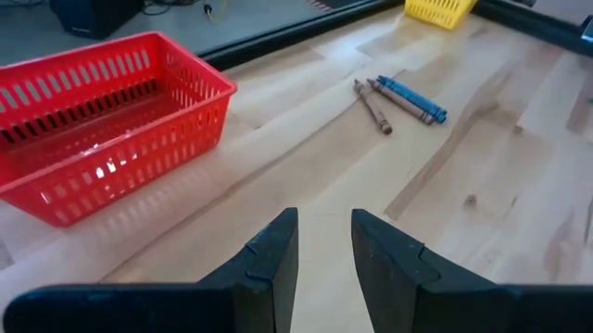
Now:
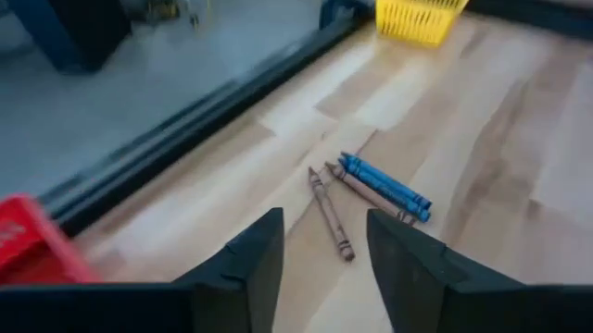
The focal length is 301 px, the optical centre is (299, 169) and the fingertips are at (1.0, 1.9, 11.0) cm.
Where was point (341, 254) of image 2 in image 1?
[381, 129]
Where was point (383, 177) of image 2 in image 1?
[411, 92]
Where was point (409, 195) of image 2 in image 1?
[430, 105]
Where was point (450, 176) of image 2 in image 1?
[459, 103]
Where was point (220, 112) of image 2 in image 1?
[283, 33]
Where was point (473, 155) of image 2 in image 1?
[476, 96]
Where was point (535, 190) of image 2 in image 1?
[519, 120]
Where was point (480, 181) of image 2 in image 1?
[480, 110]
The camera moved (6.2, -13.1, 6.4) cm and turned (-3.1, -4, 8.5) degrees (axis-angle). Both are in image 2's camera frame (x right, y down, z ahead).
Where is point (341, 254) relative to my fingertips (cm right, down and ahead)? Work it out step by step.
Same point in image 1: (381, 129)
Lens distortion: small
Without the rotation = (381, 129) rotated by (3.1, 4, -8.5) degrees = (397, 98)
Parallax in y = 98 - 254 = -156 px
Pixels from centre = 98 - 169 = -71 px
Depth = (focal length * move down - pixels from centre * move ahead) / parallax = (301 * (-13.1) - (-71) * 6.4) / (-156) = (-3943.1 - (-454.4)) / (-156) = -3488.7 / (-156) = 22.4 cm
Right of the camera = (x - centre x) * depth / focal length = (341 - 299) * 22.4 / 301 = 3.1 cm
Down from the camera = (y - centre y) * depth / focal length = (254 - 169) * 22.4 / 301 = 6.3 cm
From the fingertips = (right, down, depth) - fingertips = (3.1, 6.3, 22.4) - (1.0, 1.9, 11.0) = (2.1, 4.4, 11.4) cm
Would the fingertips close on that exact spot? no
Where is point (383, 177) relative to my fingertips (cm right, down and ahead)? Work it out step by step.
Same point in image 1: (411, 92)
Lens distortion: small
Without the rotation = (411, 92) rotated by (3.1, 4, -8.5) degrees = (423, 54)
Parallax in y = 54 - 177 = -123 px
Pixels from centre = 54 - 169 = -115 px
Depth = (focal length * move down - pixels from centre * move ahead) / parallax = (301 * (-13.1) - (-115) * 6.4) / (-123) = (-3943.1 - (-736)) / (-123) = -3207.1 / (-123) = 26.1 cm
Right of the camera = (x - centre x) * depth / focal length = (383 - 299) * 26.1 / 301 = 7.3 cm
Down from the camera = (y - centre y) * depth / focal length = (177 - 169) * 26.1 / 301 = 0.7 cm
From the fingertips = (right, down, depth) - fingertips = (7.3, 0.7, 26.1) - (1.0, 1.9, 11.0) = (6.3, -1.2, 15.1) cm
Would the fingertips close on that exact spot? no
